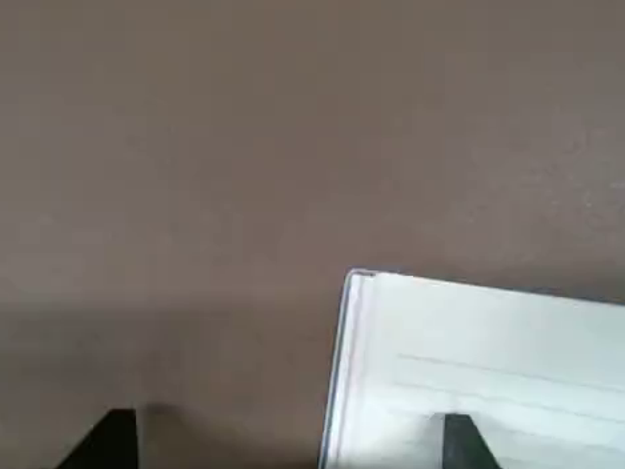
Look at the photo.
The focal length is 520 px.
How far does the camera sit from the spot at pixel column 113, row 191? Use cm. 15.8 cm.
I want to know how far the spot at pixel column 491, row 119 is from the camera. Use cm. 15.3 cm.
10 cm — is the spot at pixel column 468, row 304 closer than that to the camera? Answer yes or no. No.
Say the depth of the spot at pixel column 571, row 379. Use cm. 13.9 cm.
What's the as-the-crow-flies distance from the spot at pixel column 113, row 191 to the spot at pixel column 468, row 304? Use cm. 11.0 cm.
